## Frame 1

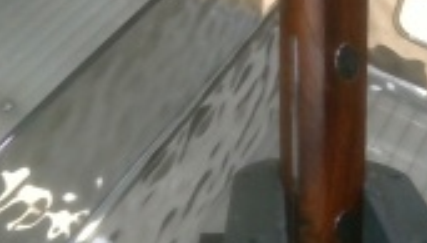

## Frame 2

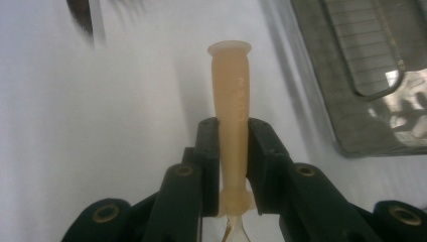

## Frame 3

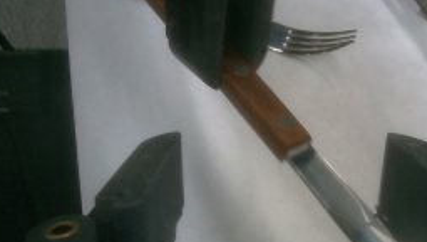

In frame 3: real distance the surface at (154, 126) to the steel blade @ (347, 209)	0.120 m.
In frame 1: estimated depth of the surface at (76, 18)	0.320 m.
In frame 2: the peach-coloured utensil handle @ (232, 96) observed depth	0.085 m.
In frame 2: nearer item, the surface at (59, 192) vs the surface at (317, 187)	The surface at (317, 187).
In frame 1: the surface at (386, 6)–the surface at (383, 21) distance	0.009 m.
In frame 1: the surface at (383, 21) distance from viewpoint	0.260 m.
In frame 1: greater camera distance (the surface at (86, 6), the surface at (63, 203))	The surface at (86, 6).
